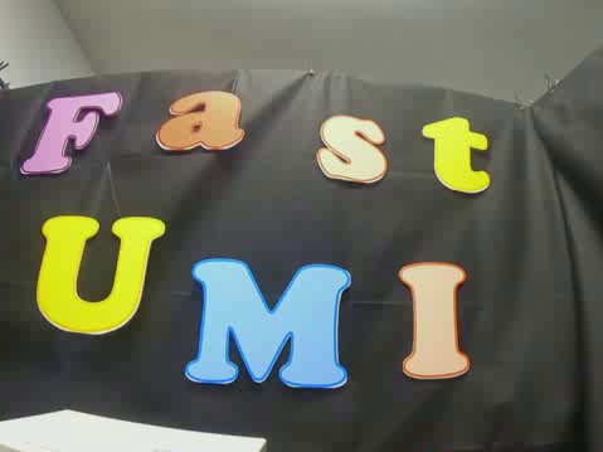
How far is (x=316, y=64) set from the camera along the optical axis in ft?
7.92

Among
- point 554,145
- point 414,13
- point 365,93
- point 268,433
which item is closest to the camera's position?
point 268,433

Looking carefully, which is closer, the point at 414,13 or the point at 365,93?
the point at 365,93

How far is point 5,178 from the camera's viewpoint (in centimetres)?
94.6

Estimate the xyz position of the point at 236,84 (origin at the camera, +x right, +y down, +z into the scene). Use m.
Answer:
(-0.202, -0.508, 1.190)

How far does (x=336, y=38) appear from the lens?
2233 millimetres

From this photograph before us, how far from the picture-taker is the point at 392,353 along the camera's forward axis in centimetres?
80.3

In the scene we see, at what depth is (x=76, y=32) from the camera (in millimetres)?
2090

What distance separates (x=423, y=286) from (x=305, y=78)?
0.80 metres

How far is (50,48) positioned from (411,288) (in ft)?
8.15

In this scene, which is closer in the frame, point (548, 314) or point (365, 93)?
point (548, 314)

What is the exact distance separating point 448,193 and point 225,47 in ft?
6.65

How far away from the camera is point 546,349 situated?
0.77m

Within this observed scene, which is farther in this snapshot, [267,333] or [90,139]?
[90,139]

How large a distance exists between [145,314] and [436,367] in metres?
0.66

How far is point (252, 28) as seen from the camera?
7.312 ft

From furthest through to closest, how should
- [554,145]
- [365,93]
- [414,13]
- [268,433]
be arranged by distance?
1. [414,13]
2. [365,93]
3. [554,145]
4. [268,433]

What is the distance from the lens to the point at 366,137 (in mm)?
1089

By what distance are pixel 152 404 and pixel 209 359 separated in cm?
17.3

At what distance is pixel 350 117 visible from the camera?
3.700 feet

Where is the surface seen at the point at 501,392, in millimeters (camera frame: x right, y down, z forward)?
(449, 400, 744)

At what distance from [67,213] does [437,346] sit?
0.98m

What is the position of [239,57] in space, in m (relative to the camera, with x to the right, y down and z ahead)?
(-0.401, -1.276, 2.436)
